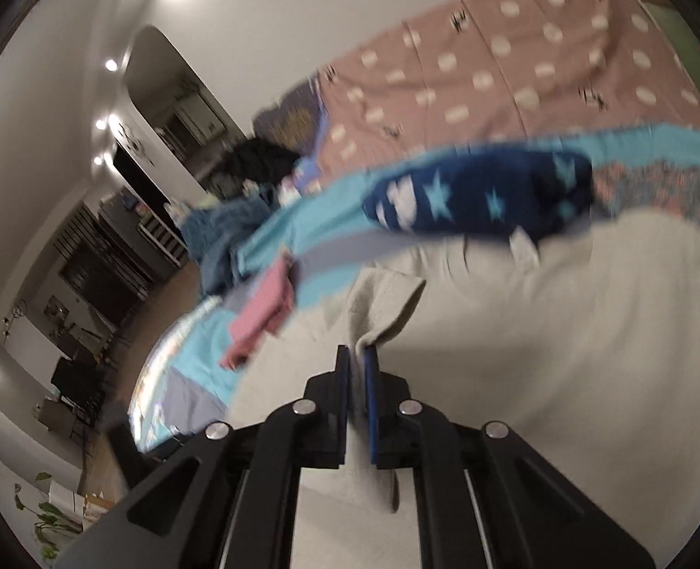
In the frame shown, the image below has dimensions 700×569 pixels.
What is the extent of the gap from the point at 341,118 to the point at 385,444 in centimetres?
114.5

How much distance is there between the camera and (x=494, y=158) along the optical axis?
24.1cm

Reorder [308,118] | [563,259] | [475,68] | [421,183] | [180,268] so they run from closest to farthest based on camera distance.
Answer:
1. [563,259]
2. [421,183]
3. [475,68]
4. [308,118]
5. [180,268]

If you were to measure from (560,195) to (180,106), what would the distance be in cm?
425.2

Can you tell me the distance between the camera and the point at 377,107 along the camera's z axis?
2.797 ft

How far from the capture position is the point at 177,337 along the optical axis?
85.9 cm

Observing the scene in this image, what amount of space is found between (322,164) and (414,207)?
686 millimetres

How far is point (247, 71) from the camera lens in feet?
3.922

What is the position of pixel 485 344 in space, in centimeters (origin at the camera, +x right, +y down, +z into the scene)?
(11.1, 5.0, 20.8)

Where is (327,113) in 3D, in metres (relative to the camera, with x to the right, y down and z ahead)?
(-0.100, -0.724, 1.025)

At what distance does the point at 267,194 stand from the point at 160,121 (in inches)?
122.26

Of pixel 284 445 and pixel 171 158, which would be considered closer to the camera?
pixel 284 445

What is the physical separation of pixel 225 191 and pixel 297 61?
29.47 inches

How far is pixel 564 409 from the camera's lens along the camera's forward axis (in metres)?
0.136

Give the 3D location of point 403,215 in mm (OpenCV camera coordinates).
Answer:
(81, -104, 407)

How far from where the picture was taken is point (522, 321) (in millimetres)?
199

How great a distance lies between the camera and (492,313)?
222 mm

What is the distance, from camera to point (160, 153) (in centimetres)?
231.1

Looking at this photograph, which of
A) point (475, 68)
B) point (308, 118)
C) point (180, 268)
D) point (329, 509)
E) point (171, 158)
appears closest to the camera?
point (329, 509)

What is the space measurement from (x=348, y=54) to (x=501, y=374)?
1.263m

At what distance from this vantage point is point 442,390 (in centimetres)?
20.4

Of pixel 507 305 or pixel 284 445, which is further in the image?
pixel 507 305
